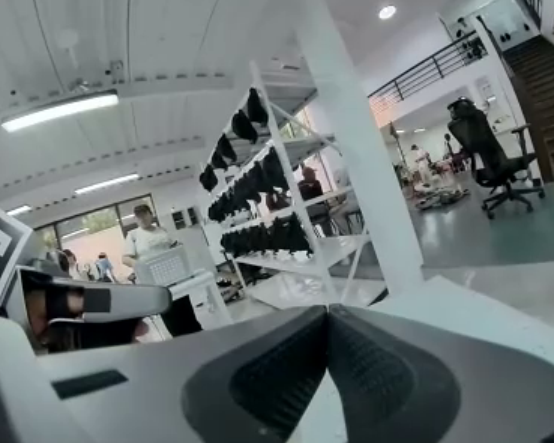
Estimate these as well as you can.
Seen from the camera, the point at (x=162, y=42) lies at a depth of 1.78 m.
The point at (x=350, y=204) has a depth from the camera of 2.78 m.
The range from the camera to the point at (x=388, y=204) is 1.39 m.
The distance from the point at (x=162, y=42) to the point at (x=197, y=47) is 0.36 m.
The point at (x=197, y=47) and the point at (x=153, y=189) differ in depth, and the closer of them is the point at (x=197, y=47).
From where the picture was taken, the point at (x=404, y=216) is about 1.40 m away.
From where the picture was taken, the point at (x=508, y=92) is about 1.51 m away.
